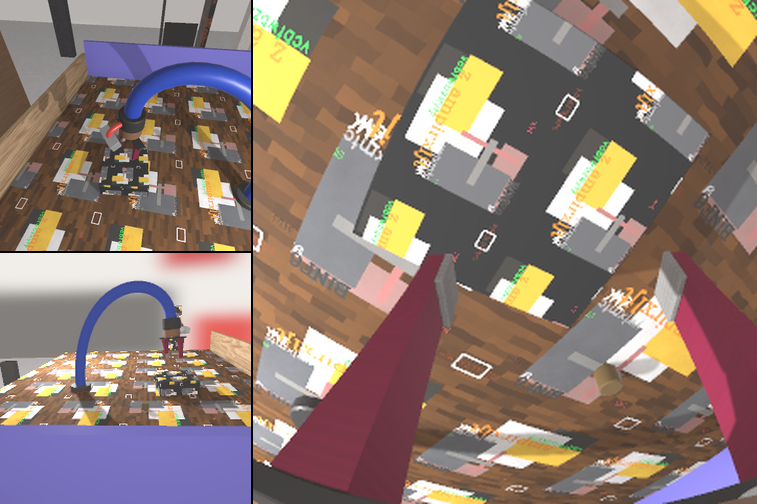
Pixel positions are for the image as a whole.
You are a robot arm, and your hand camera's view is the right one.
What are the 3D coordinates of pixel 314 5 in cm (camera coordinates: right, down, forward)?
(-13.5, -16.4, 15.9)

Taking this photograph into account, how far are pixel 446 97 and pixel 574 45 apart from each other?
2.68 inches

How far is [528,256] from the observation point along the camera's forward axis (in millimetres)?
193

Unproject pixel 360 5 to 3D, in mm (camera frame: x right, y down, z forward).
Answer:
(-99, -158, 164)

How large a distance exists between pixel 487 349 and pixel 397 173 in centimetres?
19.6

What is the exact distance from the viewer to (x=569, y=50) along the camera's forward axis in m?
0.139

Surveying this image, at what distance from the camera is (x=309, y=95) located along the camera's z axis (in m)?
0.190

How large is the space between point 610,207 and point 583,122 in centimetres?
5.1

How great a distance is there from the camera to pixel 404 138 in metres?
0.157

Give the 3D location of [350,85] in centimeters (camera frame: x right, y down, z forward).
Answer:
(-10.7, -11.0, 19.0)

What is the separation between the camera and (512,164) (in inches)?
6.55

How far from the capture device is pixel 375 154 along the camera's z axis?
8.47 inches

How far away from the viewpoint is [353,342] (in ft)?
0.976

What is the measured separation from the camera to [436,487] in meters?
0.474

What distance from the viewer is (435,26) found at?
0.176m
